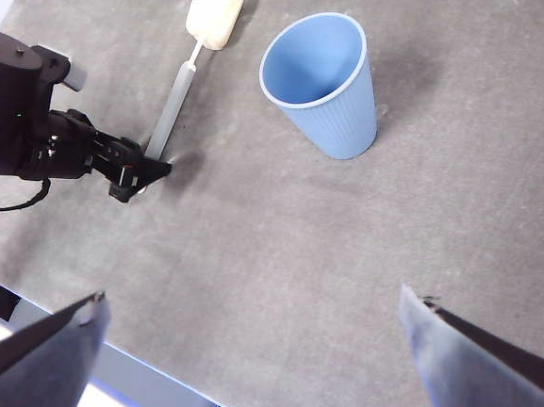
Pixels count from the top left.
fingertip move to the cup (L/R, U/D, F/B): 50 mm to the right, 58 mm up and 279 mm forward.
